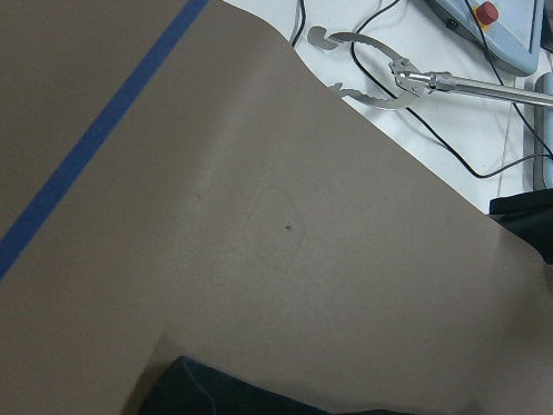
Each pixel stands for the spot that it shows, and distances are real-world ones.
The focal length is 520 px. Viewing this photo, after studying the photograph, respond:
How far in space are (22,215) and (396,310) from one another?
23.0cm

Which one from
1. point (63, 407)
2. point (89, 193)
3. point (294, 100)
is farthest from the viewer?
point (294, 100)

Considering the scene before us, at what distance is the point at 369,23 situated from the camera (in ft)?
1.92

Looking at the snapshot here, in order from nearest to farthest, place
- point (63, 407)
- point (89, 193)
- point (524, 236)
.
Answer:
point (63, 407) < point (89, 193) < point (524, 236)

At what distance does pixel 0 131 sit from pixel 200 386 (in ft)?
0.50

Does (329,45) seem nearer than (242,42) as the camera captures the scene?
No

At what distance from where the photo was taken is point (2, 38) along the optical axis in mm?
261

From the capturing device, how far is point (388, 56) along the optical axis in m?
0.56

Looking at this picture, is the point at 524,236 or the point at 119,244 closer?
the point at 119,244

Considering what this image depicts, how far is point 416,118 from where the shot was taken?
57.8 centimetres

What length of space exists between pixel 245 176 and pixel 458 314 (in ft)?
0.62

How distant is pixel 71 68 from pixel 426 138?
16.20 inches

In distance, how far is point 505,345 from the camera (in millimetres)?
389

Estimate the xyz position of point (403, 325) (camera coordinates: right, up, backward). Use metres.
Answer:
(0.084, -0.078, -0.342)

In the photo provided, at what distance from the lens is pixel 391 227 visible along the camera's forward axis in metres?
0.36

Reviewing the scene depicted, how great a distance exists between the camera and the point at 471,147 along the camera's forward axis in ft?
2.02

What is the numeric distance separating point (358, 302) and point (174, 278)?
122mm

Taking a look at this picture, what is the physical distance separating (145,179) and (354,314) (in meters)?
0.15

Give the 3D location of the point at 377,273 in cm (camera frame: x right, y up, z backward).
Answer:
(6.8, -4.4, -34.4)

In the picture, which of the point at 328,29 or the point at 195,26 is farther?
the point at 328,29

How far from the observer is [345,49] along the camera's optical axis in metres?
0.55

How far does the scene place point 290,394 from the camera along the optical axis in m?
0.29

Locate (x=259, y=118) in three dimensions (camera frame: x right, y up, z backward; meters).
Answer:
(-0.011, 0.057, -0.329)
